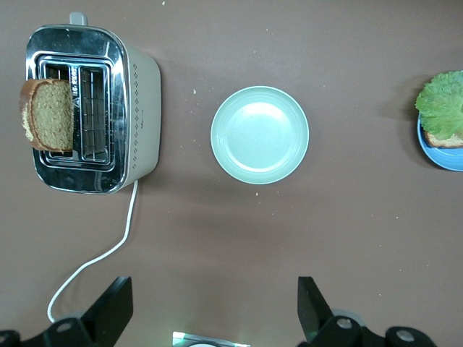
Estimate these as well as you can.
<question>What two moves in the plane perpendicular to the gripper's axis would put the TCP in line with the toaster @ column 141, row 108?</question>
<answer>Left 14 cm, up 15 cm.</answer>
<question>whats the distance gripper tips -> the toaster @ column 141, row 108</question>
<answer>38 cm.</answer>
